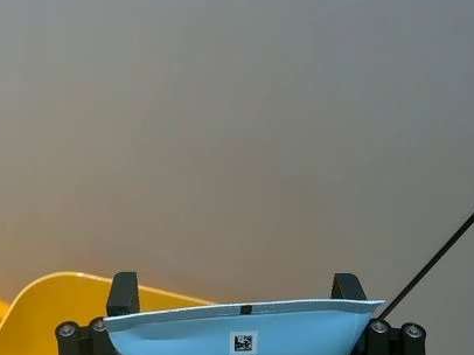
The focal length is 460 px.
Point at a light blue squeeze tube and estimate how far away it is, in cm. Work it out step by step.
Position in the image: (294, 342)
Endpoints: (117, 352), (354, 343)
Size in the image = √((354 - 117)² + (352 - 343)²) = 237 px
Physical size ≈ 7.1 cm
Depth = focal length · physical size / size in the image = 460 · 7.1 / 237 = 13.8 cm
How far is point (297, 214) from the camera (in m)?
0.257
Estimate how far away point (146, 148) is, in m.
0.241
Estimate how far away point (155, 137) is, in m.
0.236
